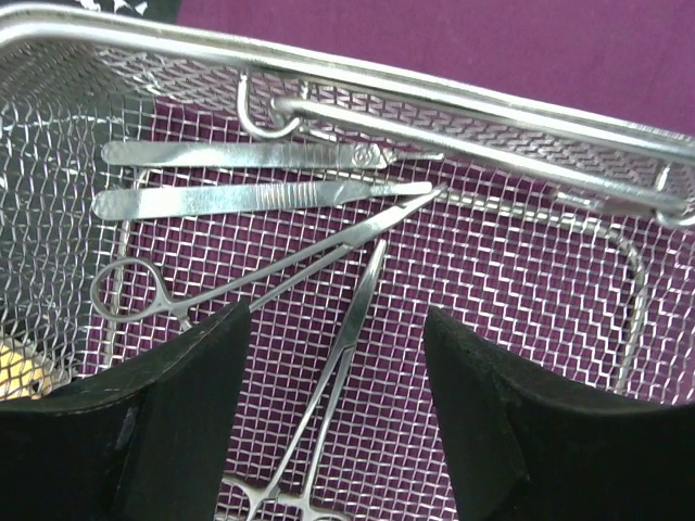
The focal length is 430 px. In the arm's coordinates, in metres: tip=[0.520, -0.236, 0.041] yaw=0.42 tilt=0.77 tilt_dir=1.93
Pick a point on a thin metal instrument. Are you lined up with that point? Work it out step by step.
Thin metal instrument: pixel (167, 201)
Where the gripper would land, going straight down: (332, 306)
Gap right in the image ≈ -0.063 m
Gap up in the image ≈ 0.041 m
Image right, in the arm's axes = (cos(yaw), sin(yaw)) = (cos(0.42), sin(0.42)) = (0.913, 0.408)
Image up, in the arm's axes = (-sin(yaw), cos(yaw)) = (-0.408, 0.913)
Move = gap right * image right + gap up * image up = -0.063 * (0.913, 0.408) + 0.041 * (-0.408, 0.913) = (-0.074, 0.012) m
Target = tip + move = (0.520, -0.236) + (-0.074, 0.012) = (0.446, -0.224) m
Length of the move = sqrt((-0.074)^2 + 0.012^2) = 0.075 m
Lined up (within 0.02 m)? 0.075 >= 0.02, so no
